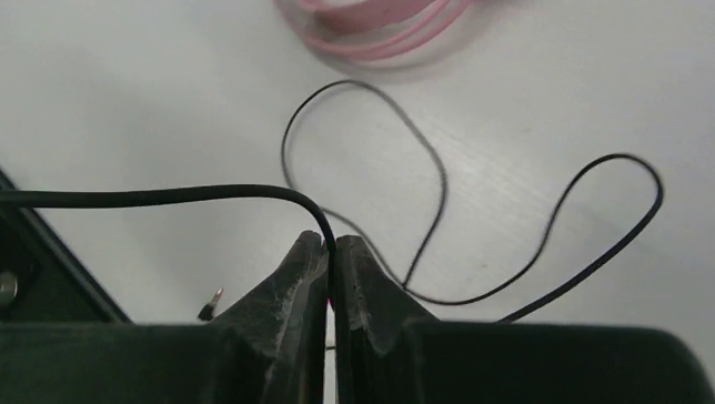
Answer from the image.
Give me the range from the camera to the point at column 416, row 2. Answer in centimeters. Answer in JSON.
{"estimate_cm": 32.3}
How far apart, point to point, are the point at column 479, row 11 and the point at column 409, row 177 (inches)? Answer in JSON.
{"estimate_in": 5.1}
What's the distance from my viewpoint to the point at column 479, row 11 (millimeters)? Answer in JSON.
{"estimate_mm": 340}
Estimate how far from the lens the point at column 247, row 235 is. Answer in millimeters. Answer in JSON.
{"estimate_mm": 374}
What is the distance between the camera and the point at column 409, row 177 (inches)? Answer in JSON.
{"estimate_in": 13.4}
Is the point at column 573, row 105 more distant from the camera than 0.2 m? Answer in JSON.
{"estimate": true}
